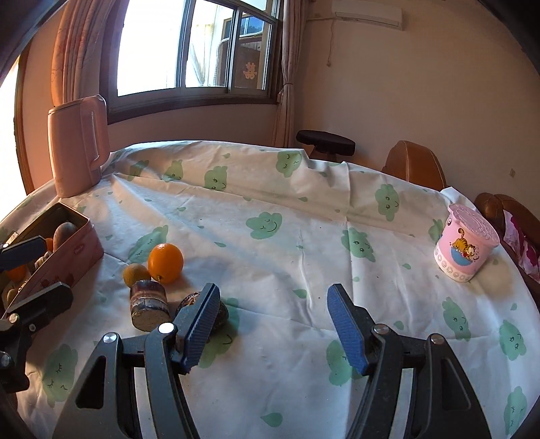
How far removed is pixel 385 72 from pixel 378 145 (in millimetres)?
877

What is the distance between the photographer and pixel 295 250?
0.231 meters

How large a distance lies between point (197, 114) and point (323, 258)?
4.893ft

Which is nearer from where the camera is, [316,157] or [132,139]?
[132,139]

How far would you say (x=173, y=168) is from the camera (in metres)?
0.345

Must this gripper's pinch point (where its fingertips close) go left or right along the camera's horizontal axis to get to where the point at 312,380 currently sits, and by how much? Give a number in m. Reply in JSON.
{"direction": "right", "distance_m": 0.028}

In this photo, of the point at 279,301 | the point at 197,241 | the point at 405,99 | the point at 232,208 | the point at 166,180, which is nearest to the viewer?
the point at 279,301

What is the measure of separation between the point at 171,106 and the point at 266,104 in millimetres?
1119

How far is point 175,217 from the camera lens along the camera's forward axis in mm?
253

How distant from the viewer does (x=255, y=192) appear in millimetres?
320

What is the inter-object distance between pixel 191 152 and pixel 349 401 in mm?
421

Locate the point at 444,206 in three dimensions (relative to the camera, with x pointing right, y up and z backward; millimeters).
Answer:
(320, 49, -285)

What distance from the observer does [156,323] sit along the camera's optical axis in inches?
5.05

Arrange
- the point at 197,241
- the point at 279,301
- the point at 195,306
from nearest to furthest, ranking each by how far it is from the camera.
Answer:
the point at 195,306, the point at 279,301, the point at 197,241

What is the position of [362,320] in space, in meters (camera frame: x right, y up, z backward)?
(0.040, -0.039, -0.079)

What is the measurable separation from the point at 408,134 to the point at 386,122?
0.878 feet

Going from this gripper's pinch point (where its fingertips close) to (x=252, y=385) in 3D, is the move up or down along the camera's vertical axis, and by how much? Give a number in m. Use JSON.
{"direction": "down", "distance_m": 0.069}

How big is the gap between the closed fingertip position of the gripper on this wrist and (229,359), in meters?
0.065

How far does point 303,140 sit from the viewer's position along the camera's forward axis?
1830 millimetres

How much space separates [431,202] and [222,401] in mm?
408

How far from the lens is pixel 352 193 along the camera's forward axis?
0.985ft

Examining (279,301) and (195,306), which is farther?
(279,301)

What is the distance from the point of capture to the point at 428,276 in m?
0.212

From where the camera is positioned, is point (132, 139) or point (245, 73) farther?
point (245, 73)

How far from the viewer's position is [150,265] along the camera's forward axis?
165 millimetres

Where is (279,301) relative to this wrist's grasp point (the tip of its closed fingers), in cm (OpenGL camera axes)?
(0.6, -2.4, -4.6)

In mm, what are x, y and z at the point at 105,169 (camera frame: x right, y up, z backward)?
(-413, 155, -370)
